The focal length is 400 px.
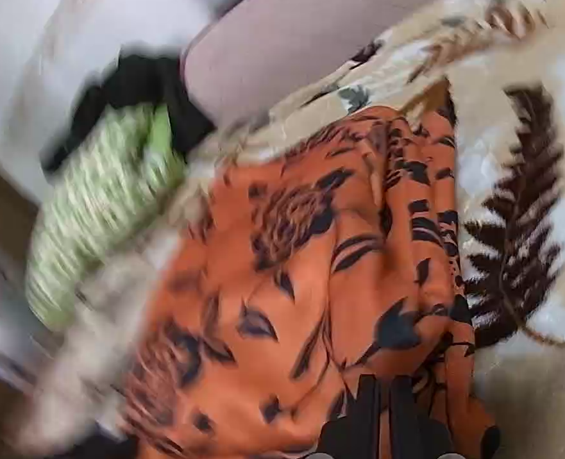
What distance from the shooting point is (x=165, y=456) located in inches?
7.33

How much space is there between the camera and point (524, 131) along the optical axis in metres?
0.222

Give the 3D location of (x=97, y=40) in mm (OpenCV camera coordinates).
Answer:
(-516, -501, 881)

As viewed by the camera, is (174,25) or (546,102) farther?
(174,25)

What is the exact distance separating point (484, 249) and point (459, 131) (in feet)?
0.395

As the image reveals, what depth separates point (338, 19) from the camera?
0.489 metres

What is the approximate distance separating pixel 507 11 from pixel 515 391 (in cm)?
40.7

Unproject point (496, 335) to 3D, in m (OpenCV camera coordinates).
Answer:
(0.097, 0.048, 0.157)

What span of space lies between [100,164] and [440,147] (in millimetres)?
580

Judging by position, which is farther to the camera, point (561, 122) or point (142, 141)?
point (142, 141)

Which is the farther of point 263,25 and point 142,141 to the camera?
point 142,141

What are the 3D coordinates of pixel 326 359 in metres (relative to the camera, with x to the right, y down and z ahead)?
(0.017, 0.054, 0.157)

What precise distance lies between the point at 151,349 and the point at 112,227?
484 millimetres

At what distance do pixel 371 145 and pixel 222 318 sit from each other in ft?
0.435

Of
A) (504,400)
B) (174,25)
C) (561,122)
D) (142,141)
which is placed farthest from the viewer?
(174,25)

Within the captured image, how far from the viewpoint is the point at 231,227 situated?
0.888 feet

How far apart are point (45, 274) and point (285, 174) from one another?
669 mm

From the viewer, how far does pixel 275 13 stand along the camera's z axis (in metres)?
0.532

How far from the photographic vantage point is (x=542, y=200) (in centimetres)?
18.3

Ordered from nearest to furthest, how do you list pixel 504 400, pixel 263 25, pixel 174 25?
pixel 504 400, pixel 263 25, pixel 174 25

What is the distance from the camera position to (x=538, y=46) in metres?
0.261

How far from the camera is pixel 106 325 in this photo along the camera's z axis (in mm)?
556

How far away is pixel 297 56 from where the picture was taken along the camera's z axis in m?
0.537
